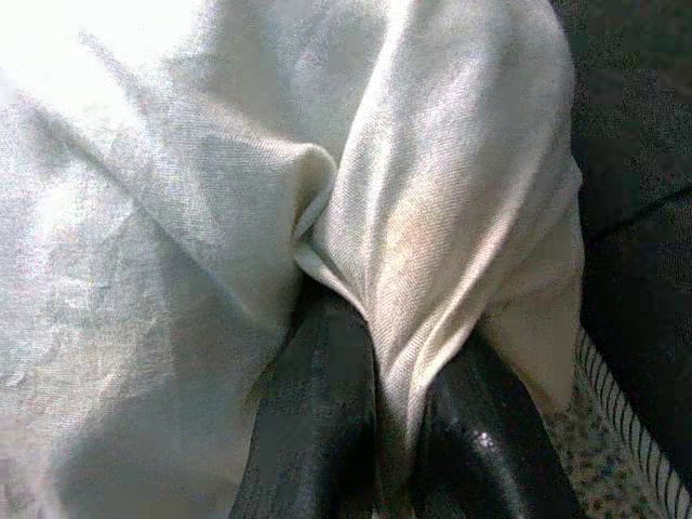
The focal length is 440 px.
**Question:** Please tell me the depth of the point at [267, 155] as seen from the camera. No need to be exact.
**Answer:** The estimated depth of the point at [267, 155] from the camera is 72 mm.

**Question:** Please tell me the depth of the point at [204, 372] as seen from the camera. No need to be exact.
**Answer:** The estimated depth of the point at [204, 372] from the camera is 81 mm.

**Question:** Please tell me the depth of the point at [293, 121] as seen from the camera. No need to be exact.
**Answer:** The estimated depth of the point at [293, 121] from the camera is 78 mm.

**Question:** Please tell me the depth of the point at [553, 29] as seen from the camera. No need to be exact.
**Answer:** The estimated depth of the point at [553, 29] from the camera is 73 mm.

**Question:** Please tell me the depth of the point at [287, 67] as seen from the camera. No need to be exact.
**Answer:** The estimated depth of the point at [287, 67] from the camera is 78 mm.

